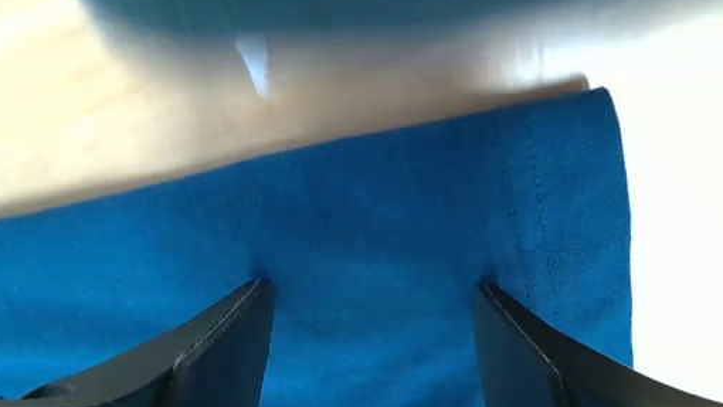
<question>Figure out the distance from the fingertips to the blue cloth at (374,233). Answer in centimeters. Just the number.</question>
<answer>1.9</answer>
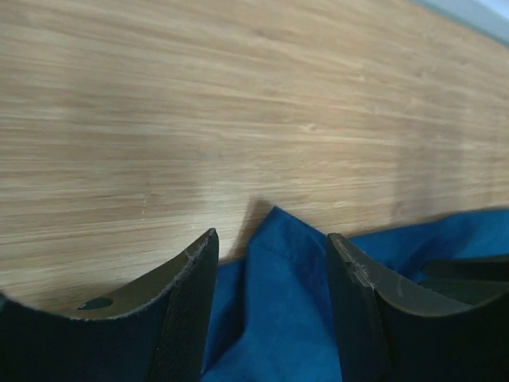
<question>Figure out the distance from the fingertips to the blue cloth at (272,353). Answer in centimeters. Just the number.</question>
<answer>10.6</answer>
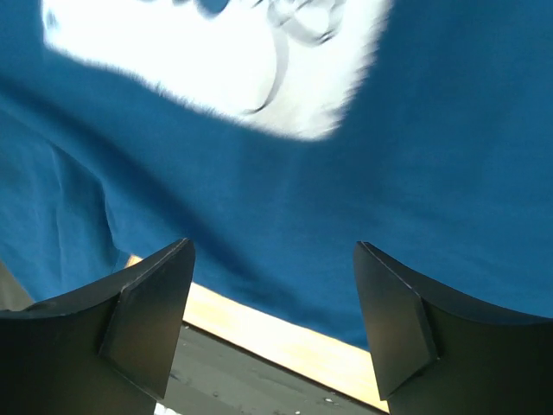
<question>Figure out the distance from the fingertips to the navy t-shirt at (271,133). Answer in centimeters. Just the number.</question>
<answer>6.7</answer>
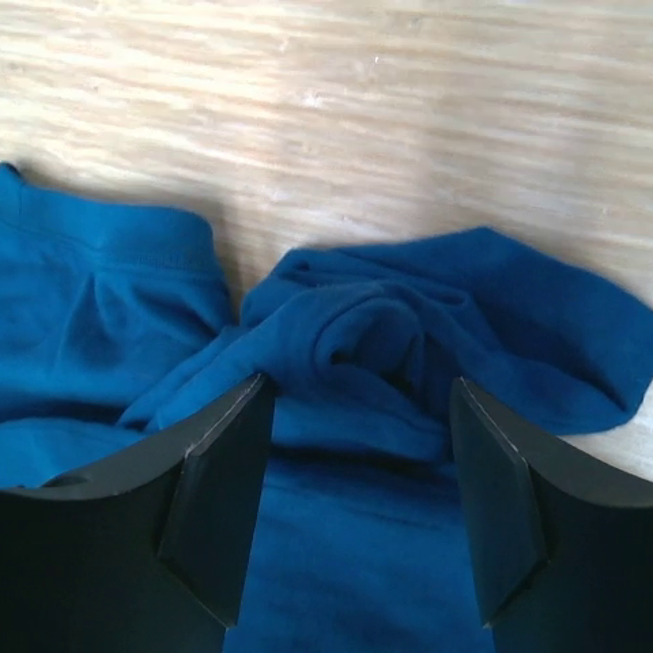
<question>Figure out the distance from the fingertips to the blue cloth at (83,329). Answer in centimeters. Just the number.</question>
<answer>13.5</answer>
